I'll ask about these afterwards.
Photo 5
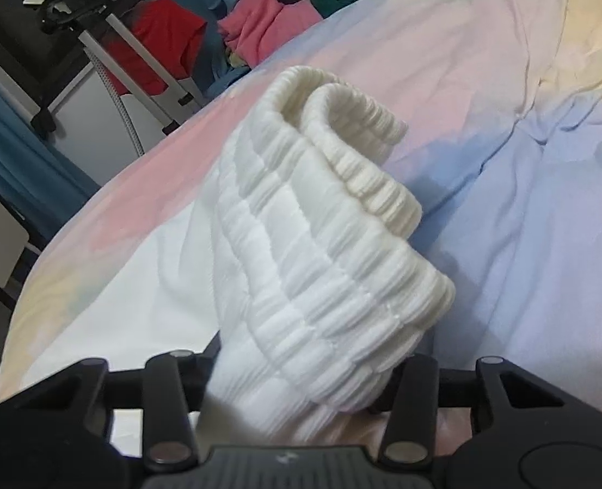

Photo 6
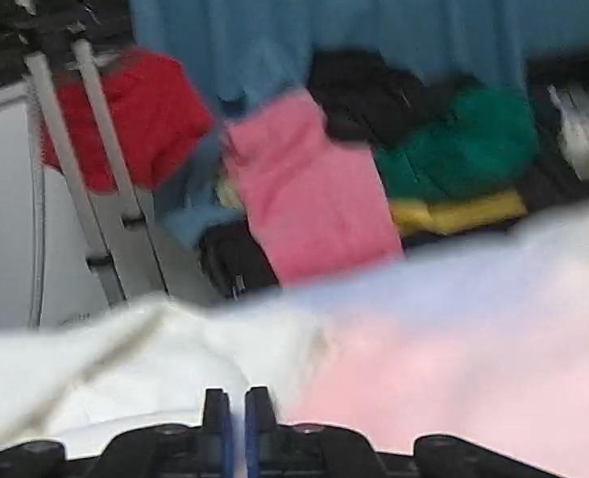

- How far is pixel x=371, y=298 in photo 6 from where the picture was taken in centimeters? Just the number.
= 54.1
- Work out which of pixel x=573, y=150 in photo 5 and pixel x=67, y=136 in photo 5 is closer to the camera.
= pixel x=573, y=150 in photo 5
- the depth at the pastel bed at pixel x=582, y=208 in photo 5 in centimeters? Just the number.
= 17.9
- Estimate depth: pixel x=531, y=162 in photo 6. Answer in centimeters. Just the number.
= 109.7
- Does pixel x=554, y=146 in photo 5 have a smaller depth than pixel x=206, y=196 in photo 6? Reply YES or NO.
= YES
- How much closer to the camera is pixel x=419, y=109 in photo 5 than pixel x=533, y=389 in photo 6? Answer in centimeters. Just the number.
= 9.5
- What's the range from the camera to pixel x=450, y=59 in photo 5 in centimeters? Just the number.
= 31.3
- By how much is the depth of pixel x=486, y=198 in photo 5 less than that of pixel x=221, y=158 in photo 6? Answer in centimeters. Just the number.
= 117.6
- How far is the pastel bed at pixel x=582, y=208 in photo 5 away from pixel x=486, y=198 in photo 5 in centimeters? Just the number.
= 5.8
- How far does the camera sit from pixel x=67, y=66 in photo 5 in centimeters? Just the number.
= 153.7
